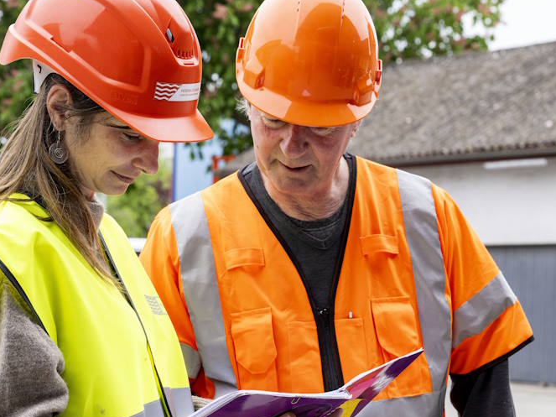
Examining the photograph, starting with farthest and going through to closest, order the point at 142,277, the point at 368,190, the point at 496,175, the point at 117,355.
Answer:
the point at 496,175 → the point at 368,190 → the point at 142,277 → the point at 117,355

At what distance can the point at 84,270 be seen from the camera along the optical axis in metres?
1.87

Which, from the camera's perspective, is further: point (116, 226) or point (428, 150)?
point (428, 150)

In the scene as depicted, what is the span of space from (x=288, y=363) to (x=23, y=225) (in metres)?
0.87

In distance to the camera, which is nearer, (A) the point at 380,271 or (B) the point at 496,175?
(A) the point at 380,271

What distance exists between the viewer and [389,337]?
2476mm

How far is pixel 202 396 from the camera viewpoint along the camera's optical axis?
2.62m

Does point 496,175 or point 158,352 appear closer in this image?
point 158,352

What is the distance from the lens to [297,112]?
2.49 metres

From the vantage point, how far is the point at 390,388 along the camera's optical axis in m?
2.45

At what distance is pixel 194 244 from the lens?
2572mm

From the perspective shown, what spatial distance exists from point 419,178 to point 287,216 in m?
0.38

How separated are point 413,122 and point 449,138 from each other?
70.1 inches

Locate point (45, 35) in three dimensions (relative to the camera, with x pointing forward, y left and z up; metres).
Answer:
(1.99, 0.43, 0.32)

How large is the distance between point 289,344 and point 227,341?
0.50 feet

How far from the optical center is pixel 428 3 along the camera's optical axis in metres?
23.0

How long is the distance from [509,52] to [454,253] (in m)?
20.5

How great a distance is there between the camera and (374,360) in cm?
247

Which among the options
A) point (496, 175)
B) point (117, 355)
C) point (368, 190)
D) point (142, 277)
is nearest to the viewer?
point (117, 355)

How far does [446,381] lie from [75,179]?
3.67 feet

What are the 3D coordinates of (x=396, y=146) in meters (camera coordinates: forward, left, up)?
(20.75, -2.31, 1.21)

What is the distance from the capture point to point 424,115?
21532mm

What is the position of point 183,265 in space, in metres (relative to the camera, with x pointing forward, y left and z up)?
(2.56, 0.23, -0.14)
